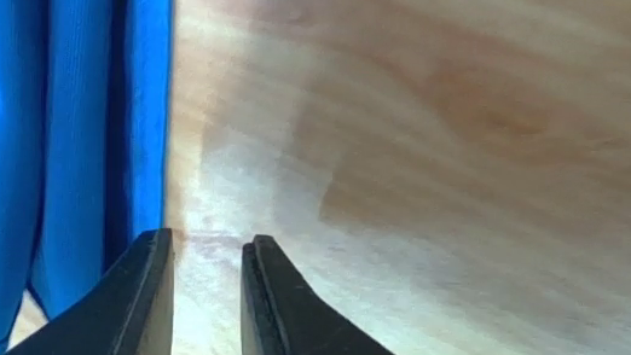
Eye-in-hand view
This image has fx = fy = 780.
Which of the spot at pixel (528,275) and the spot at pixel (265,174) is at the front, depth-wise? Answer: The spot at pixel (528,275).
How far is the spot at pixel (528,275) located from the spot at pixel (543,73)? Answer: 0.04 m.
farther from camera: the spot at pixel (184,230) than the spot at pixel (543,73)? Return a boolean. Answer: True
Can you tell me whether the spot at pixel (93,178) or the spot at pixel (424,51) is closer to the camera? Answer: The spot at pixel (424,51).
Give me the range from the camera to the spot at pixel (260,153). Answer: 0.15 m.
